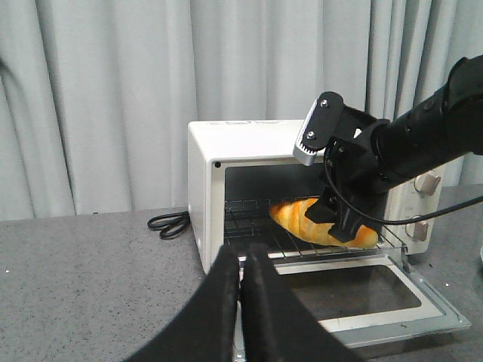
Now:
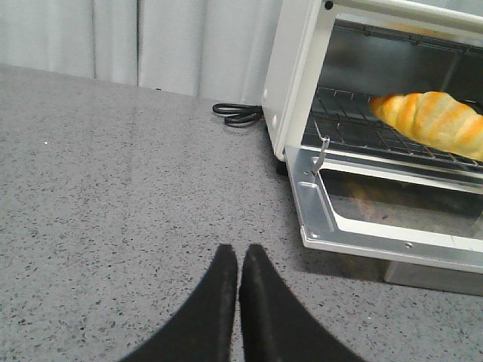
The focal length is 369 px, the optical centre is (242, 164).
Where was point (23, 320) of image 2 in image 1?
out of view
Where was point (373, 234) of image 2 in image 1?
hidden
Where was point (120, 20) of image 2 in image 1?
[50, 166]
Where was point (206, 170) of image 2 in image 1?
[151, 299]
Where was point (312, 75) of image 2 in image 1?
[218, 212]
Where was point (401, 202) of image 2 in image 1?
[309, 284]
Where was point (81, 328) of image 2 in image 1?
out of view
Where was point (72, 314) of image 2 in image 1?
out of view
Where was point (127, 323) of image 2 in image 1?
out of view
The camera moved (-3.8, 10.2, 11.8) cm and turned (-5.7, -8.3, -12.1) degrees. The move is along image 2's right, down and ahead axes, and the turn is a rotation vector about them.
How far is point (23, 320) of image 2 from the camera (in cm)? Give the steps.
In image 1: out of view, so can't triangulate
Estimated depth ≈ 21.2 cm
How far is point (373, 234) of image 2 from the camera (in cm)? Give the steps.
In image 1: hidden, so can't triangulate
Estimated depth ≈ 29.2 cm
